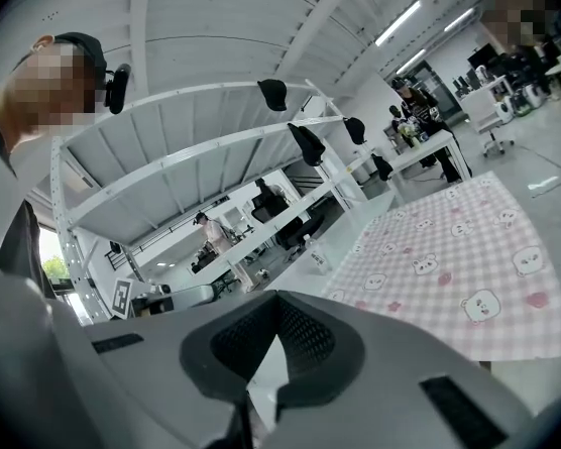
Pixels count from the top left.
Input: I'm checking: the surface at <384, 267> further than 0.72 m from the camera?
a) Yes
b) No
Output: b
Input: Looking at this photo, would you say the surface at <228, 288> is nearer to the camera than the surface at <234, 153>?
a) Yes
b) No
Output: b
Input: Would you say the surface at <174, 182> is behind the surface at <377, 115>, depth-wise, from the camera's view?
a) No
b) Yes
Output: a
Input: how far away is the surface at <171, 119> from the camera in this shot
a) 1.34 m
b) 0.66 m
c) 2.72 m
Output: b
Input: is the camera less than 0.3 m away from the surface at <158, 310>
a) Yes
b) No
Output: a
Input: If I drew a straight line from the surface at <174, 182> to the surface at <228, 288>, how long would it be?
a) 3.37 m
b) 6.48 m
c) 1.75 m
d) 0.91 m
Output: a
